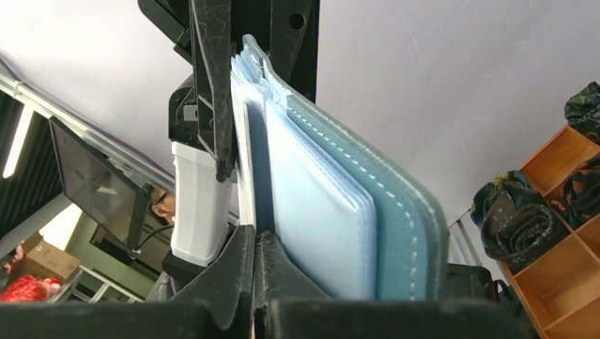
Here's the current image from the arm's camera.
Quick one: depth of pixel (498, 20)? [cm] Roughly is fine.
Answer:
62 centimetres.
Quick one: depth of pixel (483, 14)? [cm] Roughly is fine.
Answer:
62 centimetres.
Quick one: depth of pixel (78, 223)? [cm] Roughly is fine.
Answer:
421 centimetres.
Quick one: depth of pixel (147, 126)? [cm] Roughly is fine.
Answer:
73 centimetres.
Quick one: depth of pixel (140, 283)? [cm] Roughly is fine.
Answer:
421 centimetres.
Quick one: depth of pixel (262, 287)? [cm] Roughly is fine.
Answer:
9 centimetres.
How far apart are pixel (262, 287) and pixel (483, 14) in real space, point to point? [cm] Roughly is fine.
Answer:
65 centimetres.
